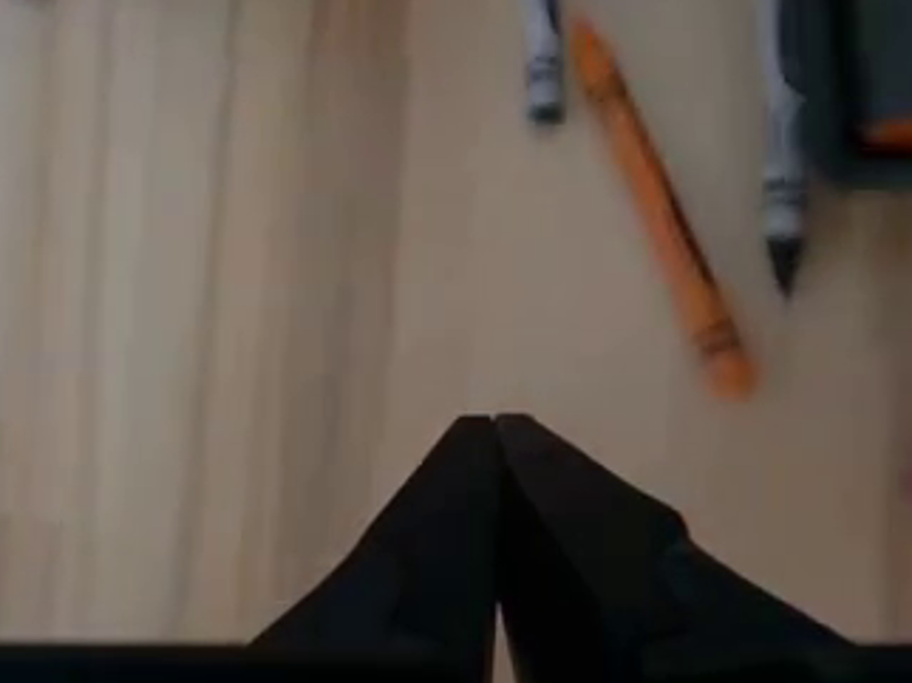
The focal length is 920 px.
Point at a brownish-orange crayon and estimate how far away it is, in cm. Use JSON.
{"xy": [700, 304], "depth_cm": 20.0}
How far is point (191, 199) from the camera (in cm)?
24.5
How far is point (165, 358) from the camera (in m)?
0.244
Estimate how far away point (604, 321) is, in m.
0.212
